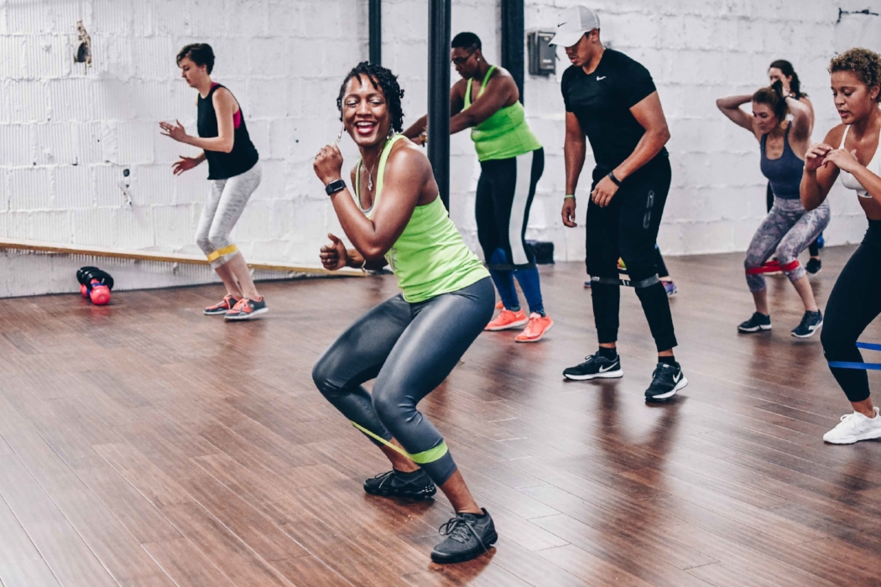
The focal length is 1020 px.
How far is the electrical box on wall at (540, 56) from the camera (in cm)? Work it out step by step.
Edge pixels: (541, 30), (543, 75)
Real size ~ 35.4 cm
Size in pixels = sqrt((543 - 541)**2 + (75 - 30)**2) = 45 px
Depth = focal length * real size / size in pixels = 1020 * 35.4 / 45 = 802.4 cm
